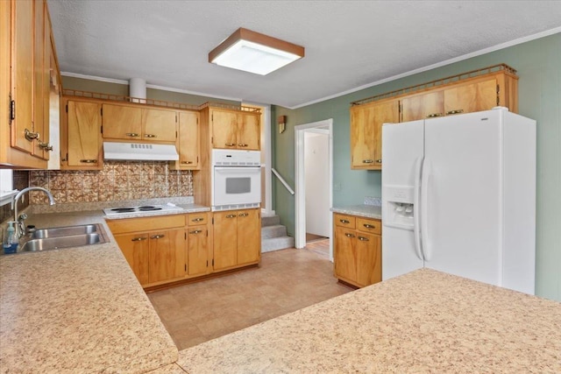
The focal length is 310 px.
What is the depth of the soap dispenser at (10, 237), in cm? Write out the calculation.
Edges: (10, 220), (10, 254)
Actual span ≈ 18.9 cm
Span in the image = 254 - 220 = 34 px
Distance from the camera = focal length * actual span / span in the image = 310 * 18.9 / 34 = 172.3 cm
